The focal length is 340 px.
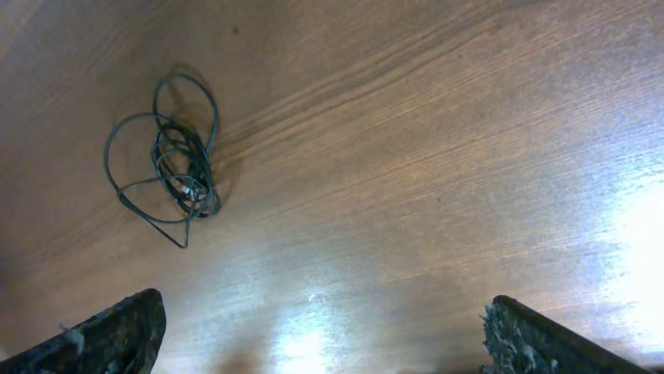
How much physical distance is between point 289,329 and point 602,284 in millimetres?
327

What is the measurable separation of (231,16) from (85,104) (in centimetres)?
24.9

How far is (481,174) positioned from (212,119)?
0.27 m

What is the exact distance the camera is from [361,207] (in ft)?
1.09

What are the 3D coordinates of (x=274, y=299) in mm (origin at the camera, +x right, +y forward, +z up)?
(-67, 415, -139)

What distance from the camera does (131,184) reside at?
0.44 metres

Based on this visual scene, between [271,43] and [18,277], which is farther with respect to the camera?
[18,277]

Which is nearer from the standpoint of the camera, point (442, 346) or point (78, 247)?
point (442, 346)

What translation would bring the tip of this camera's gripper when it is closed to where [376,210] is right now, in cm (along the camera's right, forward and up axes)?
(4.6, 23.4, 1.2)

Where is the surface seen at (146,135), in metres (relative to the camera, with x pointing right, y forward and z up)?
(-0.220, 0.404, 0.062)

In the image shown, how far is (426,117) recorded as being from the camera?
284 millimetres

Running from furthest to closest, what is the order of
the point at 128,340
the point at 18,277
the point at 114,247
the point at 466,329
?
the point at 18,277, the point at 114,247, the point at 466,329, the point at 128,340

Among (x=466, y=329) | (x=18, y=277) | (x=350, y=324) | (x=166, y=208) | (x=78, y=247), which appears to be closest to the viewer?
(x=466, y=329)

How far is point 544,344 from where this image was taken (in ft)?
0.23

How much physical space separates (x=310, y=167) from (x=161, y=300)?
252 mm

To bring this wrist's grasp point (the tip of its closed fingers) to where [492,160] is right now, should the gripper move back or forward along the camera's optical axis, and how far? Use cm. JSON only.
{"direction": "forward", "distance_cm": 18.2}

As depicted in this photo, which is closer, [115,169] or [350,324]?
[350,324]

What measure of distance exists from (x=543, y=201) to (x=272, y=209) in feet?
0.84

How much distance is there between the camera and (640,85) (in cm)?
22.8

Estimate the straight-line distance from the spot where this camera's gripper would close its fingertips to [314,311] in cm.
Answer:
32.3

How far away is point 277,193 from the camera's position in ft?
1.19

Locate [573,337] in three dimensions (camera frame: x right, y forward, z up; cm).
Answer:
(5.0, 6.8, -3.1)

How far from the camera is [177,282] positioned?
0.47 m

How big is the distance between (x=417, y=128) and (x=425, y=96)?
27mm

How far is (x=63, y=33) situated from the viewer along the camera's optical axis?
40.0 cm

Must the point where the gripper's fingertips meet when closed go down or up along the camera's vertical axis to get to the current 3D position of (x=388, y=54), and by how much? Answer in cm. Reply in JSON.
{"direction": "up", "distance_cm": 14.5}

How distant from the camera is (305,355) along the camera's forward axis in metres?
0.43
